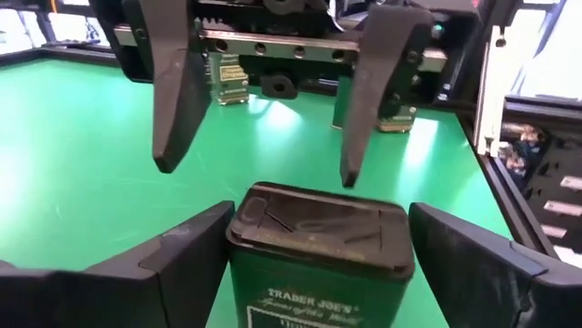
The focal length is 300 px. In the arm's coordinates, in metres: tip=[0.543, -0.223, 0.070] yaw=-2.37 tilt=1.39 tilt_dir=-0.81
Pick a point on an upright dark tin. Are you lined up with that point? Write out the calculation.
Upright dark tin: pixel (317, 260)
Spot straight below the gripper: below the picture
Error right in the picture ≈ -0.004 m
Error up in the picture ≈ -0.028 m (as if seen from straight overhead; perspective puts the point's pixel above the landing spot)
Picture right, in the arm's axes = (cos(yaw), sin(yaw)) = (cos(-2.37), sin(-2.37)) = (-0.717, -0.697)
Picture up, in the arm's axes = (-sin(yaw), cos(yaw)) = (0.697, -0.717)
Move = error right × picture right + error up × picture up = -0.004 × (-0.717, -0.697) + (-0.028) × (0.697, -0.717) = (-0.017, 0.023) m
Target = tip + move = (0.543, -0.223) + (-0.017, 0.023) = (0.526, -0.200) m
Distance to move = √((-0.017)² + 0.023²) = 0.029 m
Lined up (within 0.02 m)? 0.029 ≥ 0.02, so no
